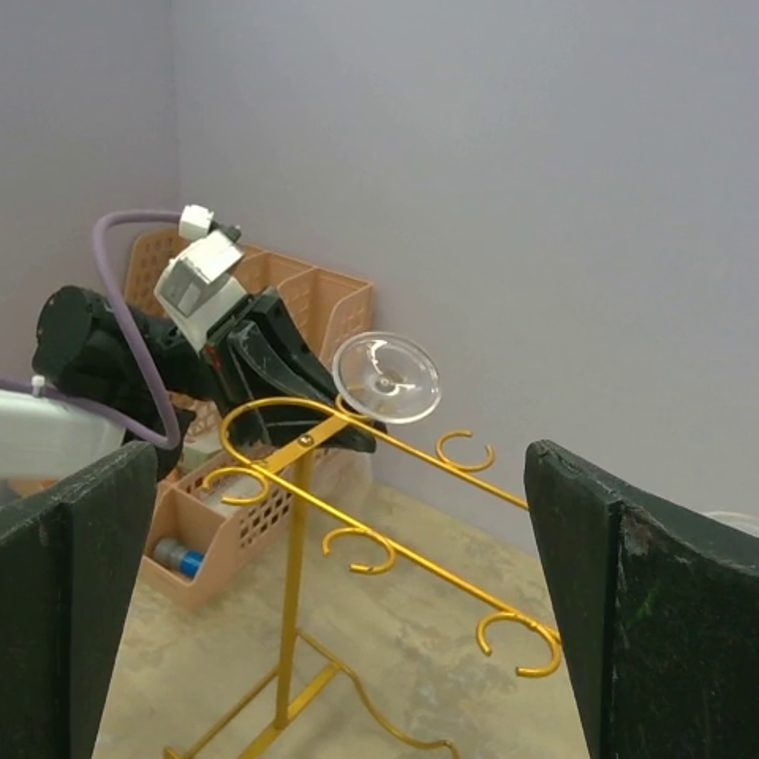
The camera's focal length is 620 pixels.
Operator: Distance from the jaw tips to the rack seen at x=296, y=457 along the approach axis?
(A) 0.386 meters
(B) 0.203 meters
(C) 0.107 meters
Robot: (C)
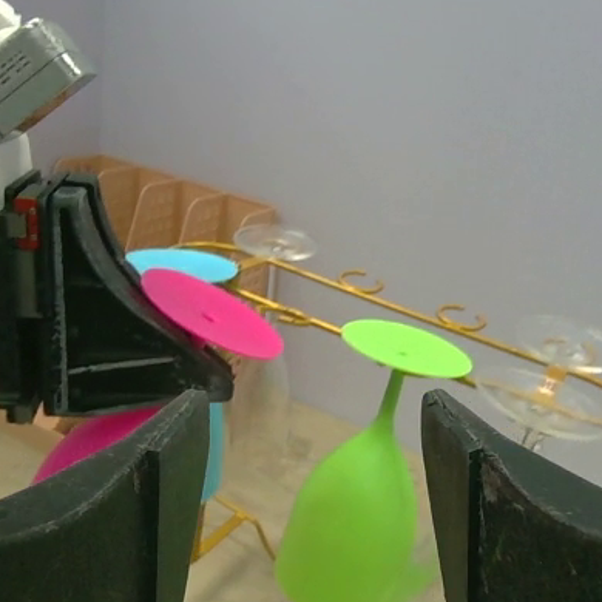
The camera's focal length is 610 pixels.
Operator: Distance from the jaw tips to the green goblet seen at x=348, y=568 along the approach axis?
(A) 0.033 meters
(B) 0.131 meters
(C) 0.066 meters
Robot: (A)
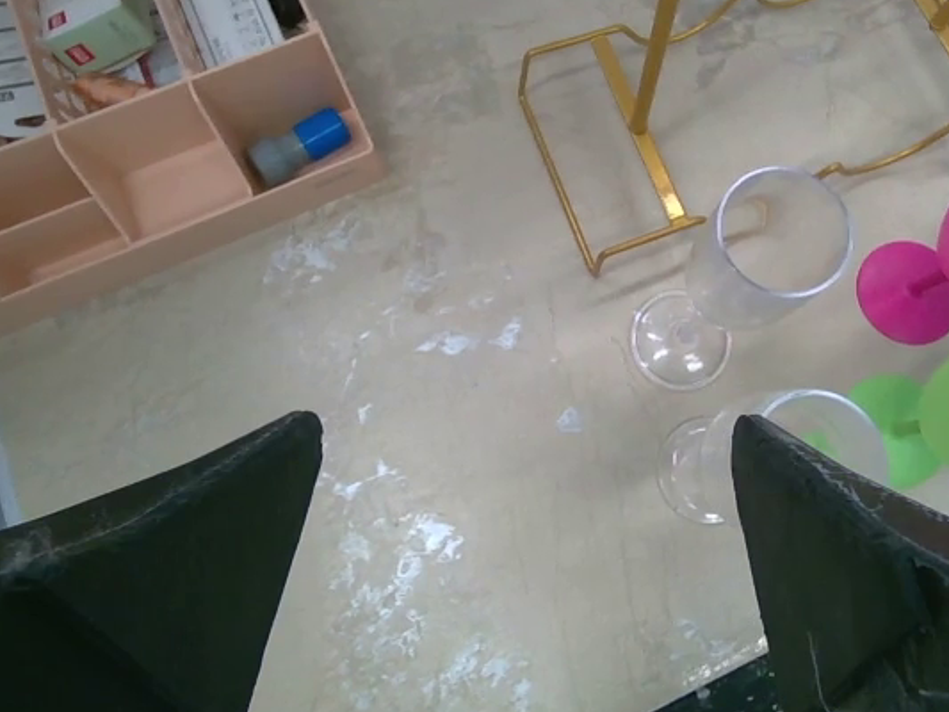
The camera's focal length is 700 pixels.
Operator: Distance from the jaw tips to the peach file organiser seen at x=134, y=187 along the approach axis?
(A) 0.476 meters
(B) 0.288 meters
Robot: (B)
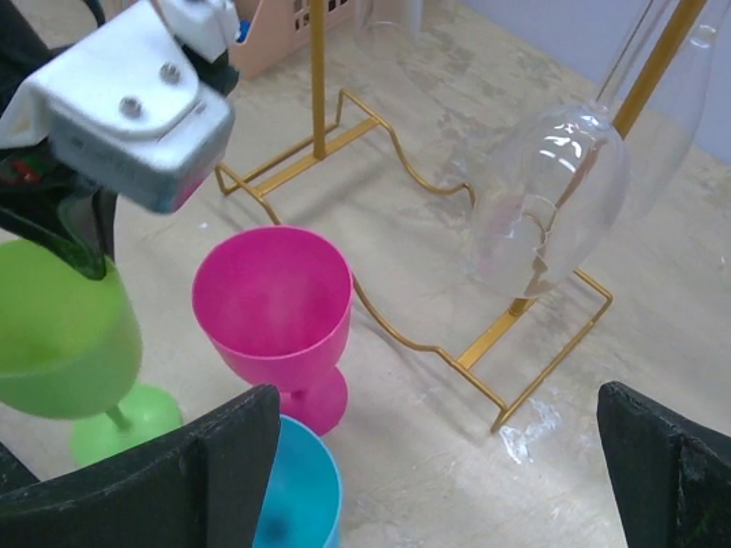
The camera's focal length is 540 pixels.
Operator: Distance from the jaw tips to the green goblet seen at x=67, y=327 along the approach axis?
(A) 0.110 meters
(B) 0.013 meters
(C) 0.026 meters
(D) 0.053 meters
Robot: (A)
